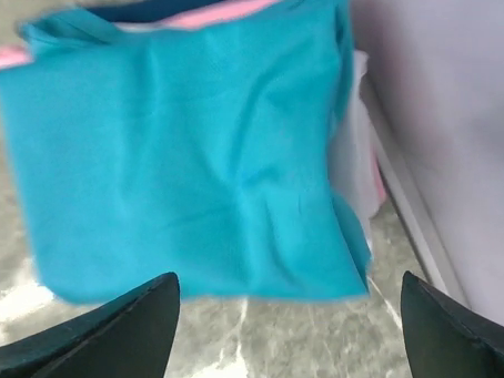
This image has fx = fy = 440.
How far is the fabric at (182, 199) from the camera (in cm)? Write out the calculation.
True span ≈ 16.8 cm
Opposite edges: (169, 28), (190, 296)
Span in pixels = √((190 − 169)² + (296 − 28)²) = 269 px
Depth = focal length × true span / span in pixels = 440 × 16.8 / 269 = 27.5 cm
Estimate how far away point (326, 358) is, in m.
0.396
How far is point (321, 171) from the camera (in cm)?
24.6
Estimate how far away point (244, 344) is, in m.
0.393
